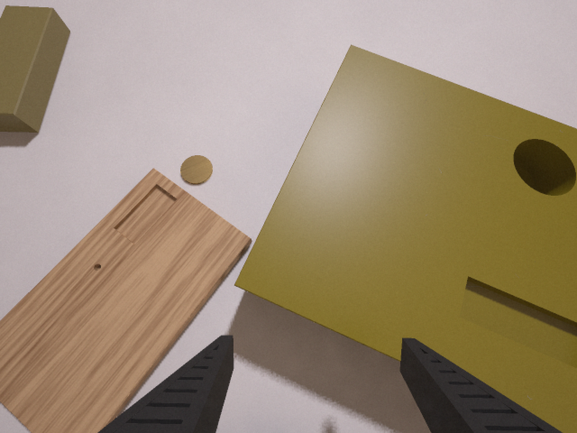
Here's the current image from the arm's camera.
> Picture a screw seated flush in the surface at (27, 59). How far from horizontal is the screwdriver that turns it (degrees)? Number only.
89
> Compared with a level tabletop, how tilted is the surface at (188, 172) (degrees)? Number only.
0
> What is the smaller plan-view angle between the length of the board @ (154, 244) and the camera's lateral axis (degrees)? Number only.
55
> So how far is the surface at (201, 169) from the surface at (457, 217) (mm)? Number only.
165
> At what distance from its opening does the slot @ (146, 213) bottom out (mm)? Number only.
3
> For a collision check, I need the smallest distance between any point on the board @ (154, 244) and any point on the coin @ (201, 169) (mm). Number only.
7
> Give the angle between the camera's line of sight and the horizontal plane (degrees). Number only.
72
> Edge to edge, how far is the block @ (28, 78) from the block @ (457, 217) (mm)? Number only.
188
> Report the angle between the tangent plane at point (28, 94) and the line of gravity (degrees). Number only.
1
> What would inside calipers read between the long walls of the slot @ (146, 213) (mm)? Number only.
18
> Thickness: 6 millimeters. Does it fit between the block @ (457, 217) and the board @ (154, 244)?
yep
